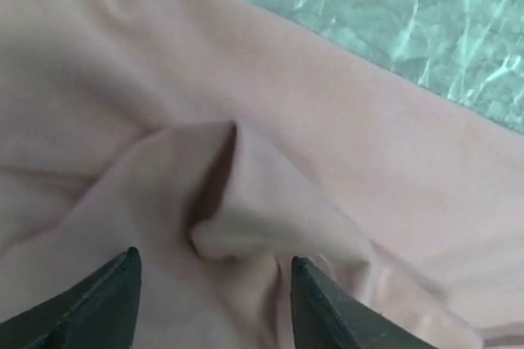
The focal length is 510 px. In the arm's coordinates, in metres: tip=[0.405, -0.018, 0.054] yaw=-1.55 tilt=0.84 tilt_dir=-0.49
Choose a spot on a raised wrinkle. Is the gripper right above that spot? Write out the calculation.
Raised wrinkle: pixel (230, 197)
Spot straight below the gripper: (173, 241)
Offset right in the image ≈ 0.008 m
Offset up in the image ≈ 0.020 m
Image right, in the arm's axes = (cos(yaw), sin(yaw)) = (cos(-1.55), sin(-1.55)) = (0.021, -1.000)
Image up, in the arm's axes = (-sin(yaw), cos(yaw)) = (1.000, 0.021)
Move = offset right * image right + offset up * image up = 0.008 * (0.021, -1.000) + 0.020 * (1.000, 0.021) = (0.020, -0.008) m
Goal = tip + move = (0.405, -0.018) + (0.020, -0.008) = (0.425, -0.026) m
Distance to move = sqrt(0.020^2 + (-0.008)^2) = 0.022 m
Lined up (within 0.02 m)? 0.022 >= 0.02, so no
